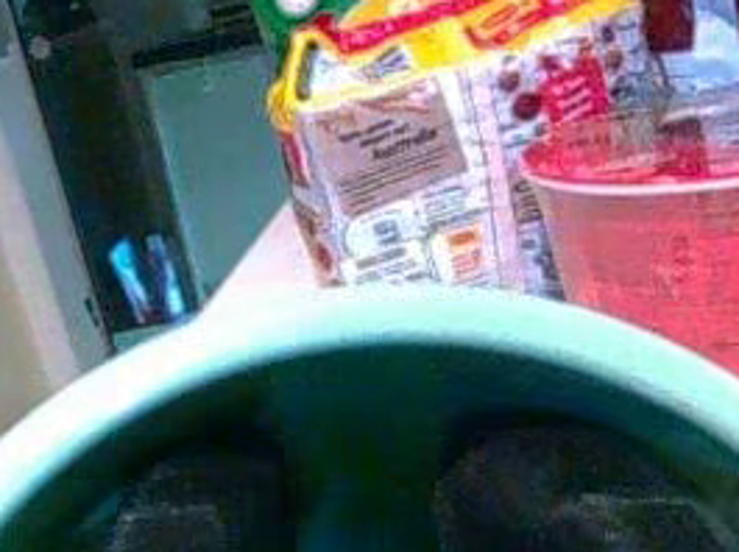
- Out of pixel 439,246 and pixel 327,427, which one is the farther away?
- pixel 439,246
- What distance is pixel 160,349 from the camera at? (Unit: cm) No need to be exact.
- 8 cm
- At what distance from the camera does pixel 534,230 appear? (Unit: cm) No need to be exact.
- 46 cm
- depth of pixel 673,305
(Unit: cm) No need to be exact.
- 36 cm
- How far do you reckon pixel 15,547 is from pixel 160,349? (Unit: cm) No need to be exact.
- 2 cm
